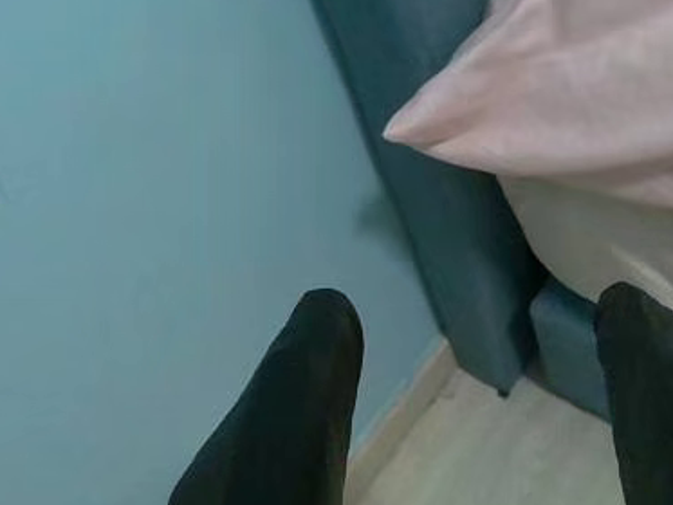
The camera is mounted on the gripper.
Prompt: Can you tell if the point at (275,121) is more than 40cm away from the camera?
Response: yep

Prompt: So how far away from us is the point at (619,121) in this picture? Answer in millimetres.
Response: 404mm

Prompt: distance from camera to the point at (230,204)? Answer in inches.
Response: 21.5in

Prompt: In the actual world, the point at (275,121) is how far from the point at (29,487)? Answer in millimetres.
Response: 303mm

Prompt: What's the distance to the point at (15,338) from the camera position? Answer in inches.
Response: 18.6in

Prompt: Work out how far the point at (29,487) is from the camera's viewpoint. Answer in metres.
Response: 0.532m

